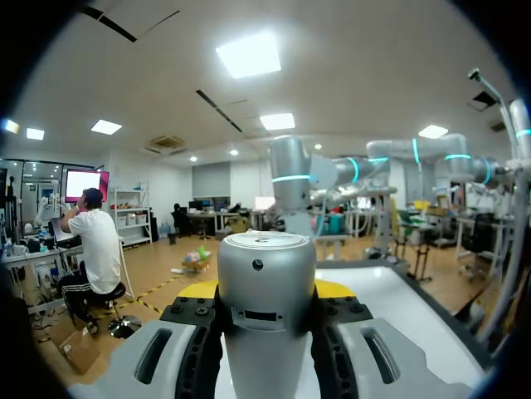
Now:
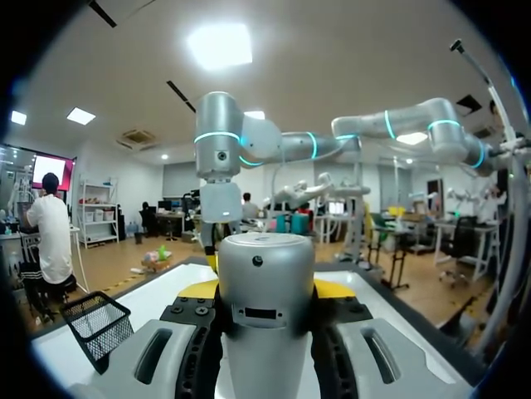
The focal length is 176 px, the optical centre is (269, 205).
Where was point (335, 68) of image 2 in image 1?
[359, 72]
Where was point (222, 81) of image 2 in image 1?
[251, 88]
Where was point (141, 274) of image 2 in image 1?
[182, 274]
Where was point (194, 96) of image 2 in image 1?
[224, 103]
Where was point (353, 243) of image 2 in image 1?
[381, 238]
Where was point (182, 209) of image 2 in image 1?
[214, 208]
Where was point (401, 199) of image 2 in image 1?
[426, 193]
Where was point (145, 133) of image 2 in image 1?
[174, 138]
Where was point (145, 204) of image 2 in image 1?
[177, 205]
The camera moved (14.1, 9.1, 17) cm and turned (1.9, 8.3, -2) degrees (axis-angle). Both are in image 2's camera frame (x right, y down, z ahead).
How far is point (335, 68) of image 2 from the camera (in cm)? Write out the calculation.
Same point in image 1: (359, 72)
Lens distortion: too large to triangulate
Depth by eye ≈ 155.9 cm
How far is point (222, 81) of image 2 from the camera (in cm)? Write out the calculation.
Same point in image 1: (251, 88)
Lens distortion: too large to triangulate
Depth by eye ≈ 189.7 cm
